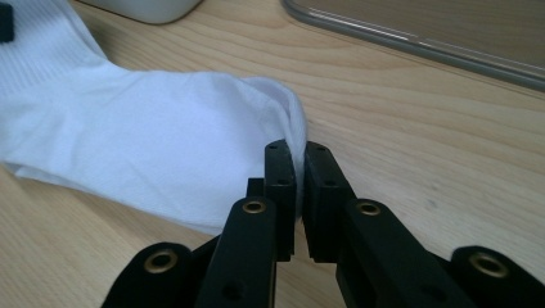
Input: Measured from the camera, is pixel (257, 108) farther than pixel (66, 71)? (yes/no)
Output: no
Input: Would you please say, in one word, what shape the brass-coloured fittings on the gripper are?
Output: Round
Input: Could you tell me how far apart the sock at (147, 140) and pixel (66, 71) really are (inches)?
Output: approx 3.8 inches
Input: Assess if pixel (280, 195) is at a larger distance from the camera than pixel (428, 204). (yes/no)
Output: no
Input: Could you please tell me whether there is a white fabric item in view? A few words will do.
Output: Yes, there is.
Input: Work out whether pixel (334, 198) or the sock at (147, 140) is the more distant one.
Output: The sock at (147, 140) sits farther back.
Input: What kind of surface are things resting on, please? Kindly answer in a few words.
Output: Light wood-grain surface
